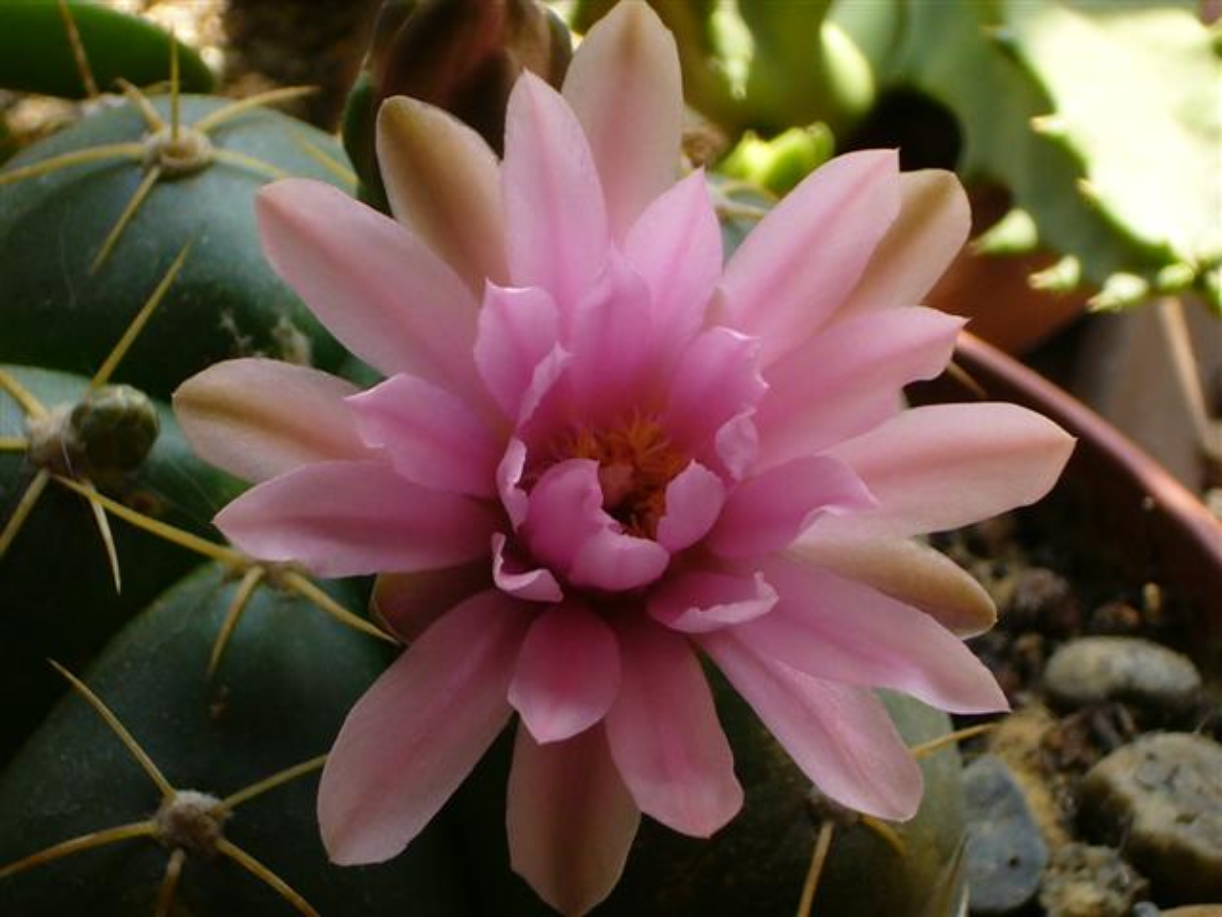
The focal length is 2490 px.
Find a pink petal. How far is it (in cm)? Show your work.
Position in the image: (356, 522)
Opposite edges: (218, 514), (491, 528)
Size in the image = sqrt((491 - 218)^2 + (528 - 514)^2) = 273 px
True size ≈ 1.6 cm
Depth = focal length * true size / size in the image = 2490 * 1.6 / 273 = 14.6 cm
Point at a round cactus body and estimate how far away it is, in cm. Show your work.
Position in the image: (757, 839)
Opposite edges: (466, 851), (963, 831)
Size in the image = sqrt((963 - 466)^2 + (851 - 831)^2) = 497 px
True size ≈ 3.2 cm
Depth = focal length * true size / size in the image = 2490 * 3.2 / 497 = 16.0 cm
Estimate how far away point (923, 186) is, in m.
0.154
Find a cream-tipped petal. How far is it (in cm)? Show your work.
Position in the image: (905, 575)
Opposite edges: (804, 535), (995, 614)
Size in the image = sqrt((995 - 804)^2 + (614 - 535)^2) = 207 px
True size ≈ 1.3 cm
Depth = focal length * true size / size in the image = 2490 * 1.3 / 207 = 15.6 cm
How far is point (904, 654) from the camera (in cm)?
14.5
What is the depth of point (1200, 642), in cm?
23.8
